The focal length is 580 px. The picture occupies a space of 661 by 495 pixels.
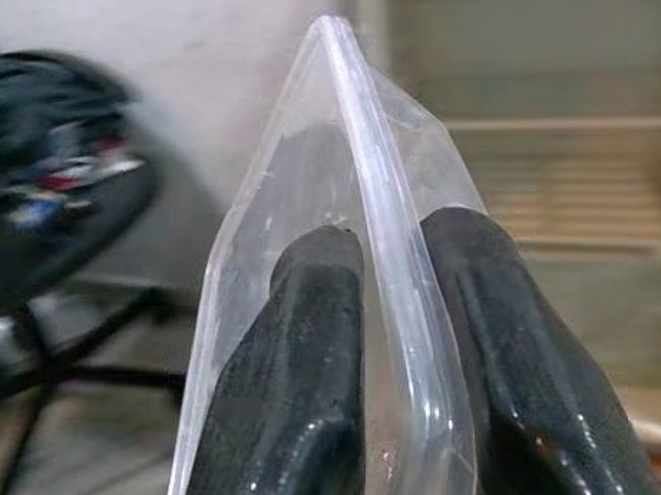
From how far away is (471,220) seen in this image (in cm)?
8.1

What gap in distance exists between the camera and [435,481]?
6.6 cm

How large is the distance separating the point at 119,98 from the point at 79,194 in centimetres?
21.6

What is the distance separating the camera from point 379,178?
93 mm

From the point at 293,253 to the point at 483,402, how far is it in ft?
0.101

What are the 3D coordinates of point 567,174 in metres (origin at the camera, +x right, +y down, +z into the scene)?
(0.352, -0.109, 0.852)

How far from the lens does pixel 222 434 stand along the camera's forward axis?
0.061m

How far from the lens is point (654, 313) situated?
2.586 feet

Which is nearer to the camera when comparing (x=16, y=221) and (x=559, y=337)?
(x=559, y=337)

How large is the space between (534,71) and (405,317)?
2.869ft

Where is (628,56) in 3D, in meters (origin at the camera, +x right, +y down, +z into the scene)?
(0.437, -0.279, 0.822)

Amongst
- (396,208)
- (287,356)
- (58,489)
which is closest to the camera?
(287,356)

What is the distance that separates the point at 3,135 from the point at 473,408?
3.362ft

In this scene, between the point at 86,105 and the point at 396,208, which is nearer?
the point at 396,208

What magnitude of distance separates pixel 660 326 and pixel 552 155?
0.964ft

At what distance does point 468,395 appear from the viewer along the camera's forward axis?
0.212 feet

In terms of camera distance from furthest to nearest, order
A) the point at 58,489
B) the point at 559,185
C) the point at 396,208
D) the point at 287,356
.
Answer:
the point at 58,489
the point at 559,185
the point at 396,208
the point at 287,356

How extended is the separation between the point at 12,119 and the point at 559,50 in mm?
852

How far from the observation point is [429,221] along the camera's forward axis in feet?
0.278

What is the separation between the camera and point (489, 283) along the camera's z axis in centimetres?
6.9

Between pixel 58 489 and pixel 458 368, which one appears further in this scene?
pixel 58 489

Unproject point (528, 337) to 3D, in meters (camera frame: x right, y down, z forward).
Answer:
(0.021, 0.010, 0.062)

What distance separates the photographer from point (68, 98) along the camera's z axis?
3.289 ft
